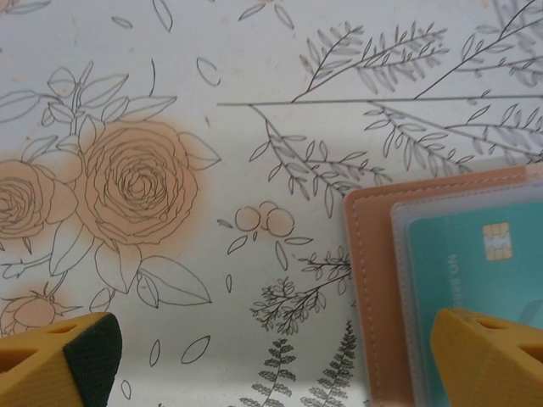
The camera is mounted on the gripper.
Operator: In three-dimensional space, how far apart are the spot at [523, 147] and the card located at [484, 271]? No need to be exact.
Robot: 44 millimeters.
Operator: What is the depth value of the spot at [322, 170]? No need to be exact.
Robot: 109 millimeters.
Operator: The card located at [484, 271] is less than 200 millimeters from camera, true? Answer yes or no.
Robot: Yes.
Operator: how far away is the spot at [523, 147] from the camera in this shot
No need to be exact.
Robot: 109 millimeters.
